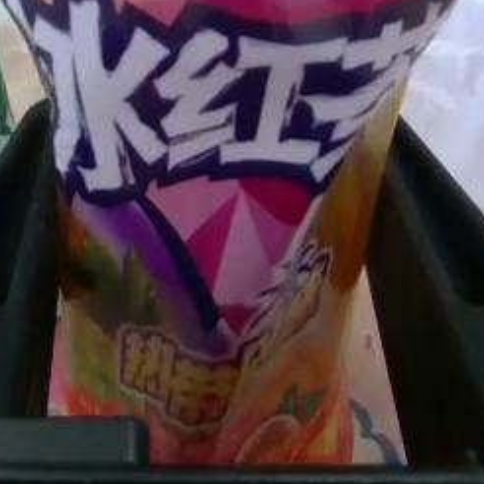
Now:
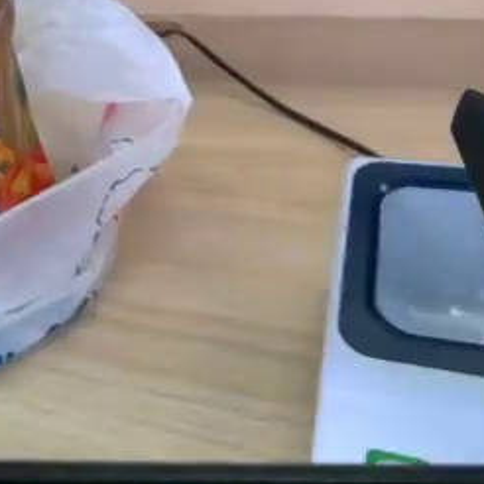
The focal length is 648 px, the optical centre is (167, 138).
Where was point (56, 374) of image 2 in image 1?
out of view
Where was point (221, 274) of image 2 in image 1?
out of view
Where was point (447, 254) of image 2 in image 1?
out of view
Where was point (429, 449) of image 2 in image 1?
out of view
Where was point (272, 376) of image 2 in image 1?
out of view
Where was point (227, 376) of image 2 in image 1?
out of view
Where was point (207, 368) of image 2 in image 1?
out of view
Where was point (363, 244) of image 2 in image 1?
out of view
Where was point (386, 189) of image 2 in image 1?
out of view
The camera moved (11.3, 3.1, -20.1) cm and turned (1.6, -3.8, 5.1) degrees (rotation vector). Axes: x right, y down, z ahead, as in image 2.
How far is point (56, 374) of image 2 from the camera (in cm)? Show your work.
Match in image 1: out of view, so can't triangulate
Depth by eye ≈ 27.4 cm
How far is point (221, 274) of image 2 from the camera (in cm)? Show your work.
Match in image 1: out of view, so can't triangulate
Depth by eye ≈ 31.8 cm
